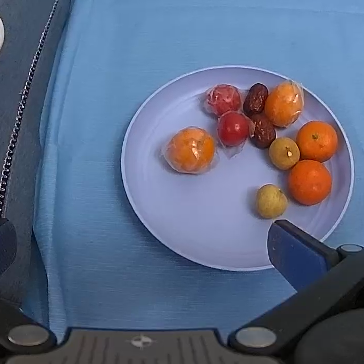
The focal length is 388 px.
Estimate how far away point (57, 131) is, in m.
0.347
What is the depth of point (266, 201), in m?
0.284
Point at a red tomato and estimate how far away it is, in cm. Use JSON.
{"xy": [233, 129], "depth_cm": 31.8}
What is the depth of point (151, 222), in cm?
29.0
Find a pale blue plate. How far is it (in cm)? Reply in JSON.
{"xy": [182, 229], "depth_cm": 29.6}
